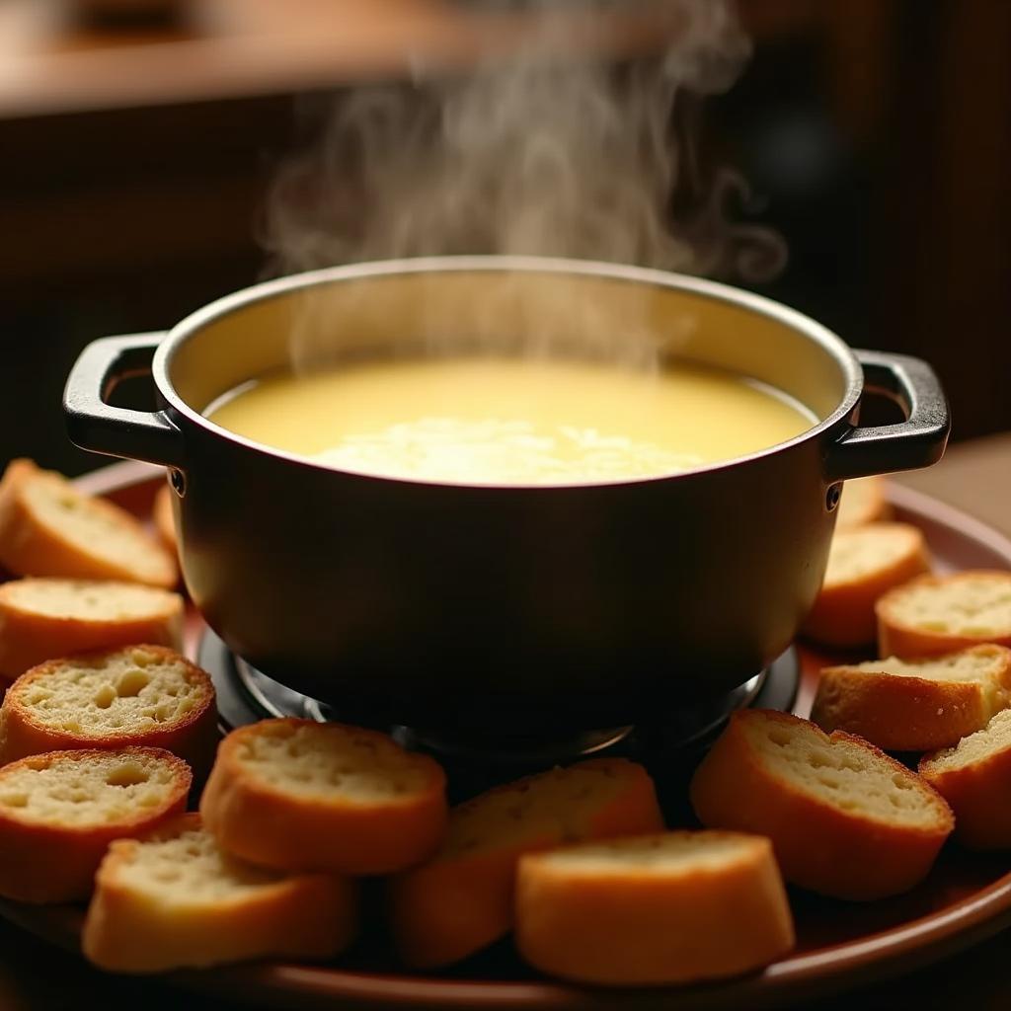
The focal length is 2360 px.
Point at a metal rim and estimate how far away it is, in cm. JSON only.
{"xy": [505, 266], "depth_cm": 76.5}
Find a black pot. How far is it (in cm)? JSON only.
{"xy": [502, 548], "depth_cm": 59.2}
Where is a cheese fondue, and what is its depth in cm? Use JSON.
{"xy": [511, 419], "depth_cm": 77.5}
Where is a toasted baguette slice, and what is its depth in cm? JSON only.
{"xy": [208, 907], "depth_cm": 55.5}
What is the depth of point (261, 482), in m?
0.604
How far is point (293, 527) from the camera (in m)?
0.605
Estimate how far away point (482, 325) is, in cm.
80.4
